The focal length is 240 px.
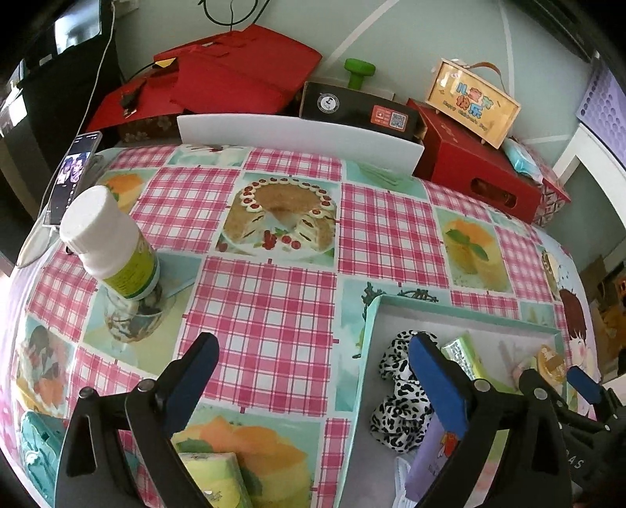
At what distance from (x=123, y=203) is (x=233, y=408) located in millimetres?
272

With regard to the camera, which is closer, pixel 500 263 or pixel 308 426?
pixel 308 426

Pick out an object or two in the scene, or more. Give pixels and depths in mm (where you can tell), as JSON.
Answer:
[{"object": "phone", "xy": [72, 176]}, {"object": "green tissue pack", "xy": [463, 353], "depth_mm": 144}, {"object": "white-capped bottle", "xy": [109, 242], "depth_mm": 120}, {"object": "checked tablecloth", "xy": [274, 297], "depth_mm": 199}, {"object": "purple packet", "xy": [434, 453]}, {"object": "leopard-print scrunchie", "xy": [398, 387], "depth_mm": 141}]

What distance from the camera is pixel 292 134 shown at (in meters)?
0.32

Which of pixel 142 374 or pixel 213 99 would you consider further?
pixel 213 99

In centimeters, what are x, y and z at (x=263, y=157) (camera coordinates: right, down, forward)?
(-6.3, -14.6, 28.5)

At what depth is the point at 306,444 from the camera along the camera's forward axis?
0.14 metres

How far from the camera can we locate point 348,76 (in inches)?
17.64

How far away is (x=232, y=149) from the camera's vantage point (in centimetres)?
28.8

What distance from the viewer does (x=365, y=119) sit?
0.30 metres

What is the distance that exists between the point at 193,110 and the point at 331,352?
1.340ft

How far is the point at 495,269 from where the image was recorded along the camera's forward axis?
24.5cm

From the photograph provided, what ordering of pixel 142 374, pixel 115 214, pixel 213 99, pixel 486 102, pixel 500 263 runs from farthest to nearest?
pixel 486 102
pixel 213 99
pixel 500 263
pixel 142 374
pixel 115 214

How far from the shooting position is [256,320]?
0.612ft

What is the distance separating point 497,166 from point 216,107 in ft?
1.72

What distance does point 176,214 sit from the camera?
0.23 m

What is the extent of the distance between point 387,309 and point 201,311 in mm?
154

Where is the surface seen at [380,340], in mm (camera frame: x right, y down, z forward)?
(56, 59, 185)
